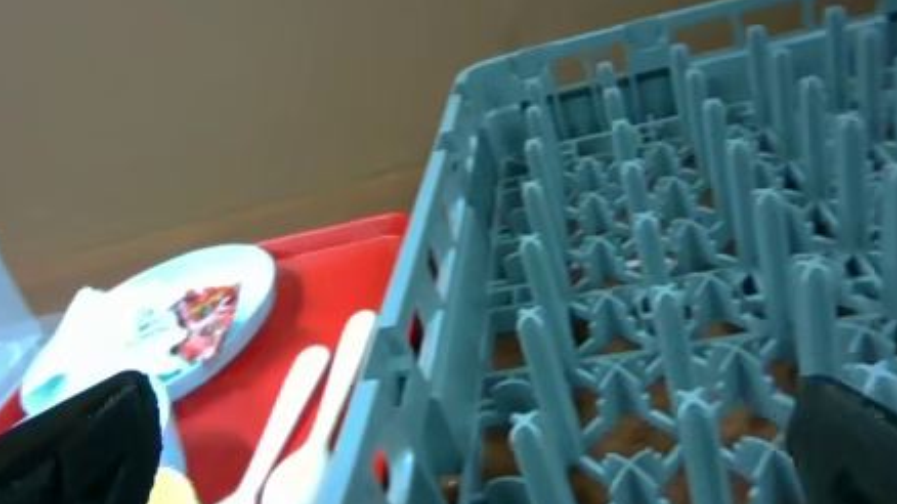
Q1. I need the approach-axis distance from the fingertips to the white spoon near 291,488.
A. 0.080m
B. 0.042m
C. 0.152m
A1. C

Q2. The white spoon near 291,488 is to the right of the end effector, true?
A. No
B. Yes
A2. A

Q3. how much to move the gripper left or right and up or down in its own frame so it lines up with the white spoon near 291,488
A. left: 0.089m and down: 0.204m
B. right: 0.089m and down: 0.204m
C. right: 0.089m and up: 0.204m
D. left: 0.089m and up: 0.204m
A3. A

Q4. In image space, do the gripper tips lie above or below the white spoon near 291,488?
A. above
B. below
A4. A

